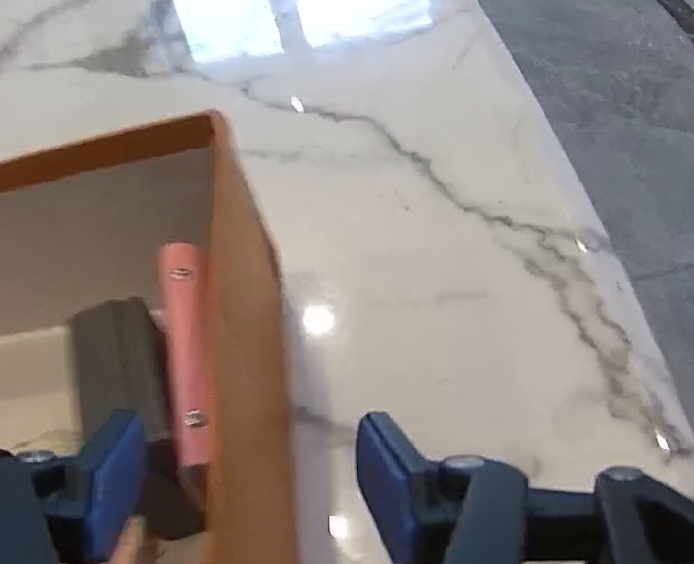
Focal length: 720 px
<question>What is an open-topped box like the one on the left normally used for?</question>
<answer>Holding and storing items</answer>
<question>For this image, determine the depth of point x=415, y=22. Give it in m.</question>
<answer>0.524 m</answer>
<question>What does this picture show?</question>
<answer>A gripper with blue-padded fingers is at an open brown-edged box holding a pink-handled object and a dark gray item, on a glossy white surface with gray veins.</answer>
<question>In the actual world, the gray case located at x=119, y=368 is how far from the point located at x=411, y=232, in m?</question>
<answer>0.182 m</answer>
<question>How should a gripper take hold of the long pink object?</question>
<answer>Grip it gently around its pink part and lift it straight up, clear of the side wall beside it.</answer>
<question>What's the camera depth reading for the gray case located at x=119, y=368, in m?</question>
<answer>0.259 m</answer>
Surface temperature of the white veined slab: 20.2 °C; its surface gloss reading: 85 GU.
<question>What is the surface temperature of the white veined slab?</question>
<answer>20.2 °C</answer>
